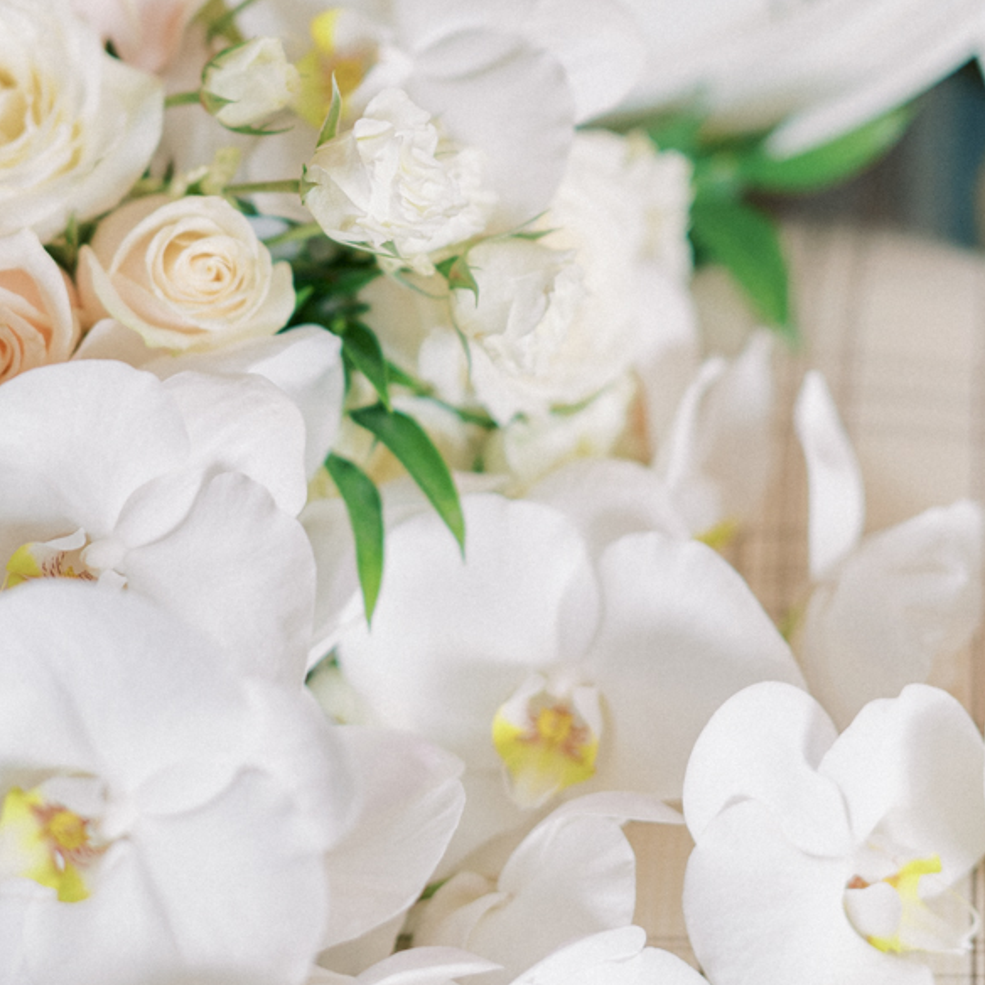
1. The white orchid flower seen at (120, 801) and the white orchid bloom seen at (557, 645): which one is nearer to the camera?
white orchid flower
